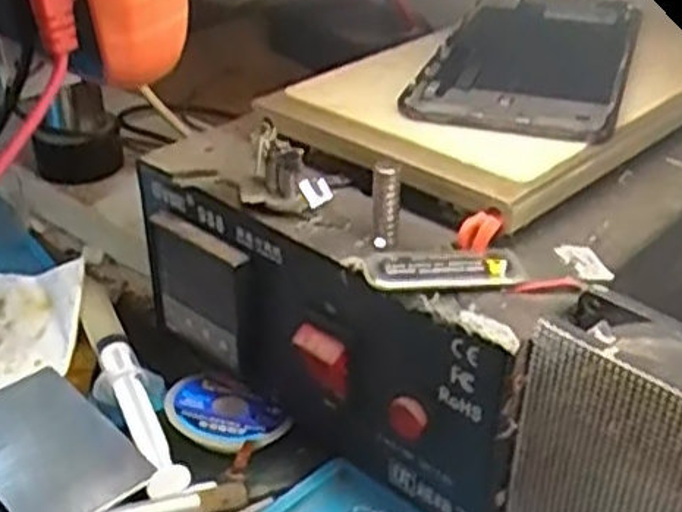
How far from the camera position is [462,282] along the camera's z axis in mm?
257

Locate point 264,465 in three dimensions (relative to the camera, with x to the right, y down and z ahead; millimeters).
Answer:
(-26, 71, 316)

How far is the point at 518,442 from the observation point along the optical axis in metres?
0.262

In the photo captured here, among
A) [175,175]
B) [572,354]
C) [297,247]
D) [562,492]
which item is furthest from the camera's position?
[175,175]

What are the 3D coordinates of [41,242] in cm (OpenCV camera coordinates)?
(-14.6, -0.6, 45.1)

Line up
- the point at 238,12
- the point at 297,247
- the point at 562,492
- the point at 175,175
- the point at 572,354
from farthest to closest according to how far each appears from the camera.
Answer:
the point at 238,12 > the point at 175,175 > the point at 297,247 > the point at 562,492 > the point at 572,354

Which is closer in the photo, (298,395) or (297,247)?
(297,247)

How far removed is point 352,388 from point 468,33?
0.514 ft

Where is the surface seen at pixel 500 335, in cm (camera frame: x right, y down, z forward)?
(4.1, 2.0, 23.8)

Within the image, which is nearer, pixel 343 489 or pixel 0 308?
pixel 343 489

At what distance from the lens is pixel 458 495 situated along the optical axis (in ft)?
0.903

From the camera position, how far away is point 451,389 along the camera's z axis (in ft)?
0.848

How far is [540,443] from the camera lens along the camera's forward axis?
0.258 meters

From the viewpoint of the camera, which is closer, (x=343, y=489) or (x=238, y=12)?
(x=343, y=489)

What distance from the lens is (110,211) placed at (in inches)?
17.20

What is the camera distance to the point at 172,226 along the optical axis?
0.319 metres

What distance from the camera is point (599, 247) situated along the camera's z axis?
0.277 meters

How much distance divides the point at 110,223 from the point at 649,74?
0.795 ft

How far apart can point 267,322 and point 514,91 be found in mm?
115

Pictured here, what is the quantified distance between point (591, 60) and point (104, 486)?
225 mm

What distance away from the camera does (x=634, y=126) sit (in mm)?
307

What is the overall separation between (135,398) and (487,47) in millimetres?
184

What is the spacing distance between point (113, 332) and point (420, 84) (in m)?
0.148
